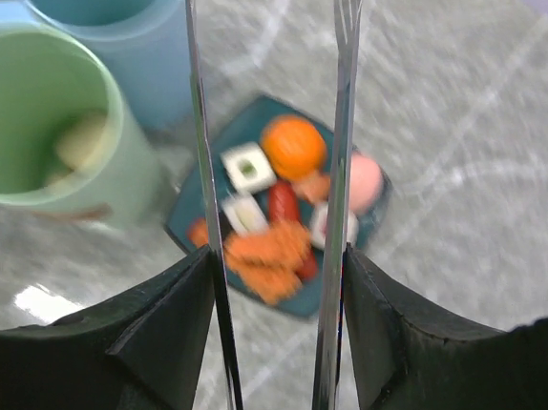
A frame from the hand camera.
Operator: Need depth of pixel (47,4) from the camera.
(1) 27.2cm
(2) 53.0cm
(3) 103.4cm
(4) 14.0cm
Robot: (1) 27.2cm
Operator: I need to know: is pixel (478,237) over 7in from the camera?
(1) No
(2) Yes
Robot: (2) Yes
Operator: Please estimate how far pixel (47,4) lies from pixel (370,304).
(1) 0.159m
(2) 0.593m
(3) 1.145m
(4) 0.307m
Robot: (4) 0.307m
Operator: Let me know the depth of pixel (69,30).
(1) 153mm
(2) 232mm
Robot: (2) 232mm
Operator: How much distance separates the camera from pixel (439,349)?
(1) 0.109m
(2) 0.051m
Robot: (2) 0.051m
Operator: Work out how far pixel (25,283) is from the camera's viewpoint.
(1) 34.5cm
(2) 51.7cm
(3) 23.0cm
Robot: (1) 34.5cm
